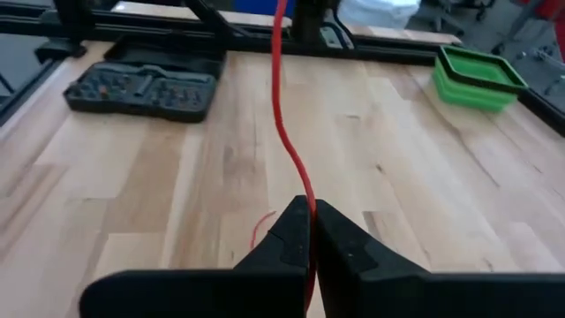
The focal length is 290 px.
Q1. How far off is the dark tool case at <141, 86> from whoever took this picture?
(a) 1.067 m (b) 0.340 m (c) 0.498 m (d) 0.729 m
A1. b

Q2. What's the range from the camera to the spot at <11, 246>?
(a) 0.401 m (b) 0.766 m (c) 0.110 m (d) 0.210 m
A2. d

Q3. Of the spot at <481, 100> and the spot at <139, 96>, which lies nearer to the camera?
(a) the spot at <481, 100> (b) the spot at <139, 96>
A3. b

